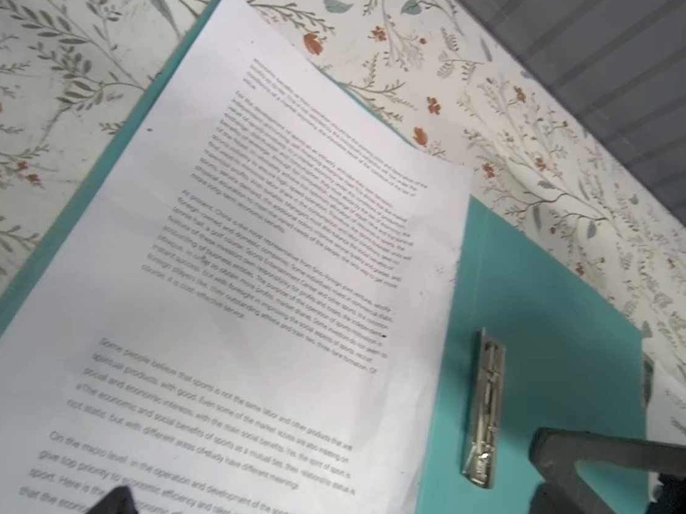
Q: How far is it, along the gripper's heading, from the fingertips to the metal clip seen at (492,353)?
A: 18.5 cm.
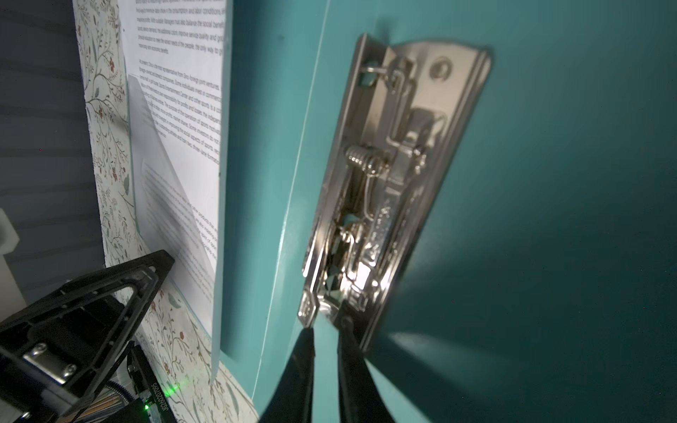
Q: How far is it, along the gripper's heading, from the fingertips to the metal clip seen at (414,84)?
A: 1.2 cm.
